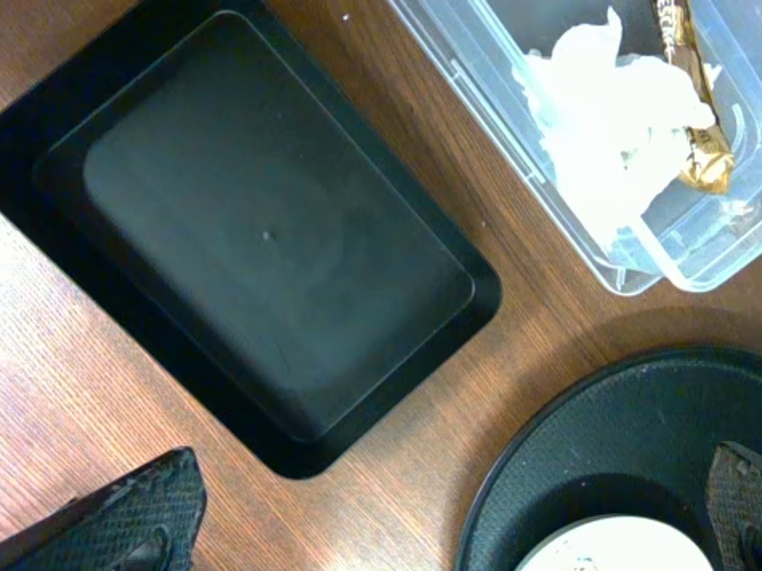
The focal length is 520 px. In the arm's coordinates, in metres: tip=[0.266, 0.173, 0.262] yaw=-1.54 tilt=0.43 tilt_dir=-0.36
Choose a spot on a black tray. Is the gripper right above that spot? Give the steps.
Black tray: at (186, 166)
Where the gripper would land: (391, 317)
Error right in the image ≈ -0.131 m
Error up in the image ≈ 0.099 m
Image right, in the arm's axes = (cos(yaw), sin(yaw)) = (cos(-1.54), sin(-1.54)) = (0.031, -1.000)
Image up, in the arm's axes = (-sin(yaw), cos(yaw)) = (1.000, 0.031)
Move = error right · image right + error up · image up = -0.131 · (0.031, -1.000) + 0.099 · (1.000, 0.031) = (0.095, 0.134) m
New position = tip + move = (0.266, 0.173) + (0.095, 0.134) = (0.361, 0.307) m
Length of the move = √(0.095² + 0.134²) = 0.164 m
Lined up (within 0.02 m)? 0.164 ≥ 0.02, so no
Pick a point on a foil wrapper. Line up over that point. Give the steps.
Foil wrapper: at (706, 174)
Where the gripper would land: (391, 317)
Error right in the image ≈ 0.219 m
Error up in the image ≈ 0.102 m
Image right, in the arm's axes = (cos(yaw), sin(yaw)) = (cos(-1.54), sin(-1.54)) = (0.031, -1.000)
Image up, in the arm's axes = (-sin(yaw), cos(yaw)) = (1.000, 0.031)
Move = error right · image right + error up · image up = 0.219 · (0.031, -1.000) + 0.102 · (1.000, 0.031) = (0.109, -0.216) m
New position = tip + move = (0.266, 0.173) + (0.109, -0.216) = (0.375, -0.043) m
Length of the move = √(0.109² + (-0.216)²) = 0.242 m
Lined up before moving (within 0.02 m)? 0.242 ≥ 0.02, so no
